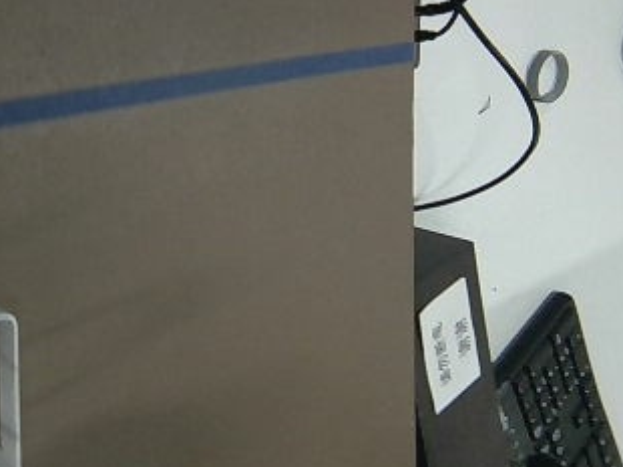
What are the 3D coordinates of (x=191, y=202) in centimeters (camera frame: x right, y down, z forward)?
(-5.3, -1.4, 40.8)

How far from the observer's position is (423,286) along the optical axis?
0.602 m

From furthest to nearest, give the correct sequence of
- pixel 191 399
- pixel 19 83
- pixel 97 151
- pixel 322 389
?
1. pixel 322 389
2. pixel 191 399
3. pixel 97 151
4. pixel 19 83

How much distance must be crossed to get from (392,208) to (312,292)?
68 millimetres

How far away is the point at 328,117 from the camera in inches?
18.05

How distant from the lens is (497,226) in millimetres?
765

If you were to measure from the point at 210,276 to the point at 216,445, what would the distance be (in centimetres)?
8.6

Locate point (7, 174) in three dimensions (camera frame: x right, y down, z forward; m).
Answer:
(-0.115, -0.022, 0.341)

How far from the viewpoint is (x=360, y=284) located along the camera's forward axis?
50.0cm

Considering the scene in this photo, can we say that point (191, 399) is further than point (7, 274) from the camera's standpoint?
Yes

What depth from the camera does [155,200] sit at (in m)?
0.395

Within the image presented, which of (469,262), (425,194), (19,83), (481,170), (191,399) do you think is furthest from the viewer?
(481,170)

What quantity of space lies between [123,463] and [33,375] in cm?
6.9

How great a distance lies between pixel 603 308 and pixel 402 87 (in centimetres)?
49.9

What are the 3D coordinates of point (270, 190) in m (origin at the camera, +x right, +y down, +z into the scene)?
(-0.019, -0.020, 0.440)

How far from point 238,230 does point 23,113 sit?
0.125m

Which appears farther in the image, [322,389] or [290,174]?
[322,389]

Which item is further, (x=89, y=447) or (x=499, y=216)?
(x=499, y=216)

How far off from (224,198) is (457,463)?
1.086ft

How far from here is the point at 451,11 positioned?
1.882ft

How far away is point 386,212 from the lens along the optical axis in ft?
1.652

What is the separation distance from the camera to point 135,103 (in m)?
0.377

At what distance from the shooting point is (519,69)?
74.4cm
